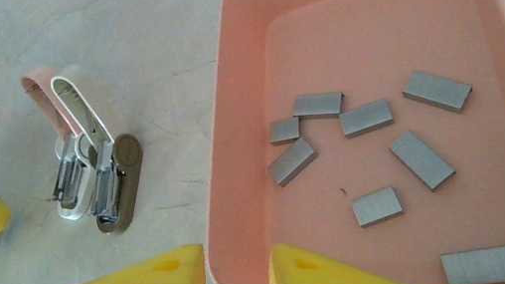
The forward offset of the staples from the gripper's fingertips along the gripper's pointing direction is 7.8 centimeters.
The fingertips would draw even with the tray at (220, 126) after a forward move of 10.5 centimeters.
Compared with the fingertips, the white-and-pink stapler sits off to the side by 12.7 centimeters to the left.
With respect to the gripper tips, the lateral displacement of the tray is 0.6 centimeters to the left.
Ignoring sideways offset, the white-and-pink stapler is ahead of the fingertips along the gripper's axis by 19.0 centimeters.
